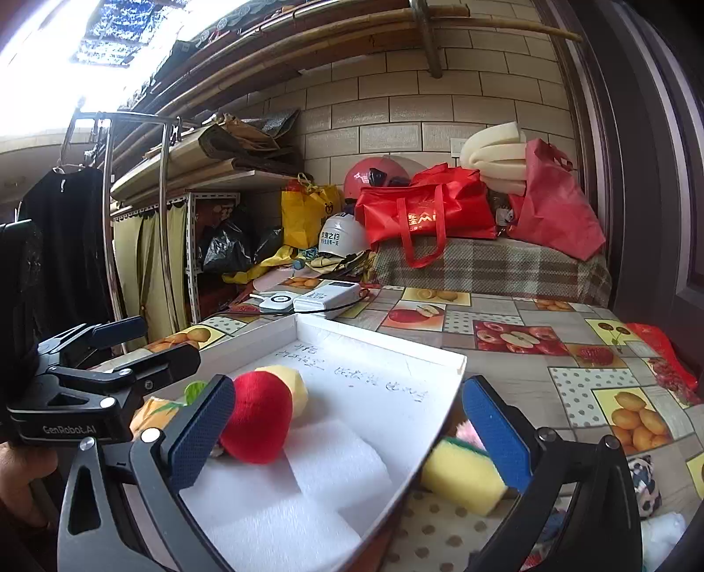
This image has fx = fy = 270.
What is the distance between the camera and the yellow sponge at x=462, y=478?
The estimated depth of the yellow sponge at x=462, y=478 from the camera is 5.1 in.
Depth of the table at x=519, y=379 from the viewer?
The distance from the camera to the table at x=519, y=379 is 10.9 in.
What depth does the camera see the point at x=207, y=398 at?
Measured from the camera, the point at x=207, y=398 is 3.4 in away.
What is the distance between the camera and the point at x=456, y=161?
The photo places the point at x=456, y=161 at a depth of 36.3 in.
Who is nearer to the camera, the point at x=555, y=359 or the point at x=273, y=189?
The nearer to the camera, of the point at x=555, y=359 and the point at x=273, y=189, is the point at x=555, y=359.
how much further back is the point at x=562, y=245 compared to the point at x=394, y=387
The camera's distance to the point at x=562, y=245 is greater than its distance to the point at x=394, y=387 by 10.1 in.
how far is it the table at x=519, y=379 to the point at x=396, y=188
Measured point to point, the table at x=519, y=379 and the point at x=396, y=188 are 25.1 in apart.
